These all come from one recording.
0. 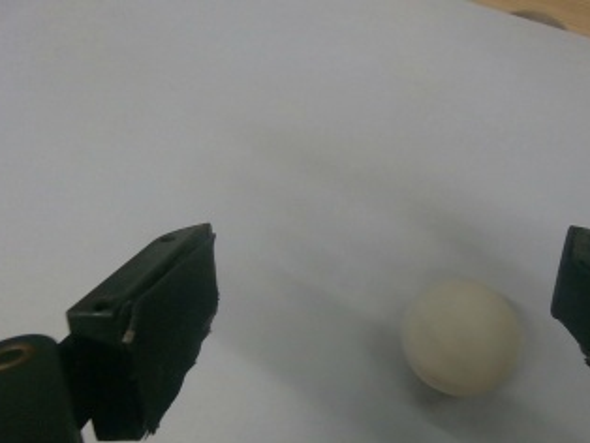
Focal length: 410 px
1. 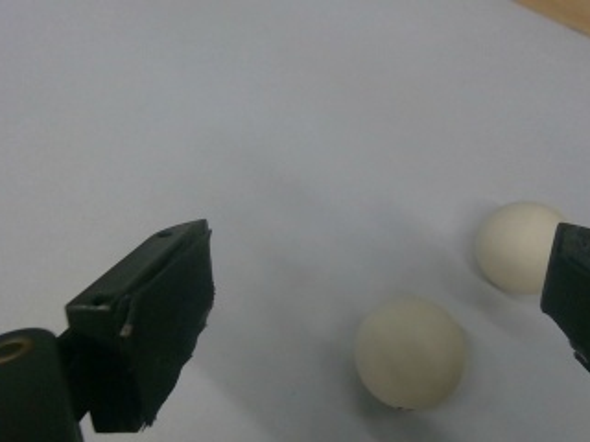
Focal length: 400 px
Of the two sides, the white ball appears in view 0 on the right.
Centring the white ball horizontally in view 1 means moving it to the left.
